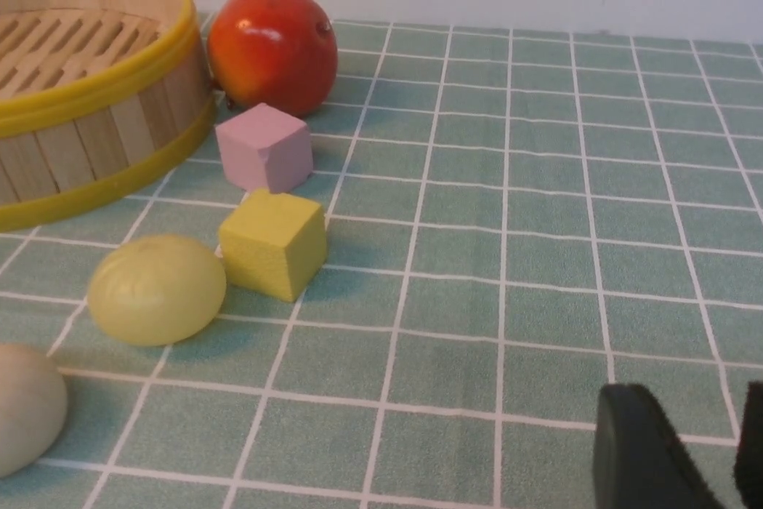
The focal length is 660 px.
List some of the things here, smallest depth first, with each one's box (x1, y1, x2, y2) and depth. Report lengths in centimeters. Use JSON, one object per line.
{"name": "yellow potato", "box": [87, 235, 227, 346], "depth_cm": 26.7}
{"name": "yellow cube", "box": [219, 189, 328, 302], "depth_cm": 28.7}
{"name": "pink cube", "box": [216, 104, 313, 193], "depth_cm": 34.2}
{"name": "red apple", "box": [207, 0, 338, 117], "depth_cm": 37.8}

